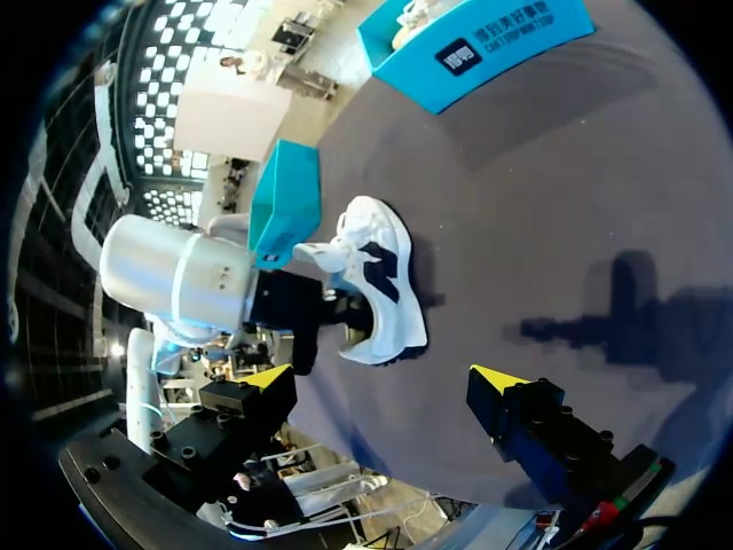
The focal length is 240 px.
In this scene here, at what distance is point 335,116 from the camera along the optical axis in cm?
238.1

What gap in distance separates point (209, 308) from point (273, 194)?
80.5 cm

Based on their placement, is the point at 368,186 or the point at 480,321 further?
the point at 368,186

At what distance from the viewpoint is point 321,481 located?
4.669 feet

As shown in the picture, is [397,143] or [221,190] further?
[221,190]

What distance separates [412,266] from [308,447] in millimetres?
3643

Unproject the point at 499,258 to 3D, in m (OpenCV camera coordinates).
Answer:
(0.143, -0.028, 0.268)

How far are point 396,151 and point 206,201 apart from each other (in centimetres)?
773.9

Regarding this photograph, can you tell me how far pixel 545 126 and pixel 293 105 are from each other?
5549 mm

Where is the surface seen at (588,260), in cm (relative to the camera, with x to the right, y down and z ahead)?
(21.6, -2.2, 18.4)

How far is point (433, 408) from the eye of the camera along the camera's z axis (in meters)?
0.33

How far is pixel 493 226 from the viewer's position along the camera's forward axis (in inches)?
10.83

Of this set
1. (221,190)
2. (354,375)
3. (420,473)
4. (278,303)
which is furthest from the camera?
(221,190)

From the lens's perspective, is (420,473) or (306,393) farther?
(306,393)

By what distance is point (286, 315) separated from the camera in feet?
0.79

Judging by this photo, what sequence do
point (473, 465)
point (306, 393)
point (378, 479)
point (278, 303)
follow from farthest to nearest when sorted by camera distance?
point (378, 479), point (306, 393), point (473, 465), point (278, 303)

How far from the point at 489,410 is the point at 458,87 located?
0.41 m

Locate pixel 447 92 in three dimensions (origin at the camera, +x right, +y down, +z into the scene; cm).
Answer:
(10.2, -30.0, 28.4)

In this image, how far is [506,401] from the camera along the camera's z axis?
72 mm

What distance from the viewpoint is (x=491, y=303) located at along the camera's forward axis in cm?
27.5

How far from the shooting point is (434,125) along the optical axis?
342 millimetres

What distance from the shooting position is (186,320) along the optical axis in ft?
0.58

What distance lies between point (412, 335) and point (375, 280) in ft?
0.32
